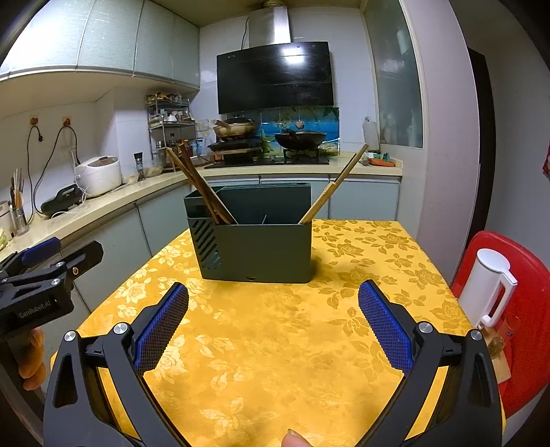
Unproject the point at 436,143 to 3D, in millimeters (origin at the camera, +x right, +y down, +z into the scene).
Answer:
(638, -320, 599)

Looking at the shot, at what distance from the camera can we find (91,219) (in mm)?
552

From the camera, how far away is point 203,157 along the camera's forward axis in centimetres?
143.7

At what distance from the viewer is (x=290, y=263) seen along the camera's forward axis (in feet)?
1.159

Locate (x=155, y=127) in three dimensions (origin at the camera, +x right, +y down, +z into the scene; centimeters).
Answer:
(-82.0, -68.7, 119.5)

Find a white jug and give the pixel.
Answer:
[488, 287]

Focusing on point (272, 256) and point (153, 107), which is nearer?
point (272, 256)

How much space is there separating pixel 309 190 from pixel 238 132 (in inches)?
41.64

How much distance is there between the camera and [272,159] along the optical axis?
49.16 inches

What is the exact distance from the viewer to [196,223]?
0.348 m

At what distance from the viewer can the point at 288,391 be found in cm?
18.2

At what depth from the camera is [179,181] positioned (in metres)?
1.095

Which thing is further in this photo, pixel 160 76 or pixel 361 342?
pixel 160 76

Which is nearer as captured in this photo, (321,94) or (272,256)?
(272,256)

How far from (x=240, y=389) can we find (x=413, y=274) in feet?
1.187

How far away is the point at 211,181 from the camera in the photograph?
1.173 m

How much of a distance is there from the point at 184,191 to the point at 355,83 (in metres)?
1.414

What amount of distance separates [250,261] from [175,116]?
145.5cm

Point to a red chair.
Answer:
[525,309]
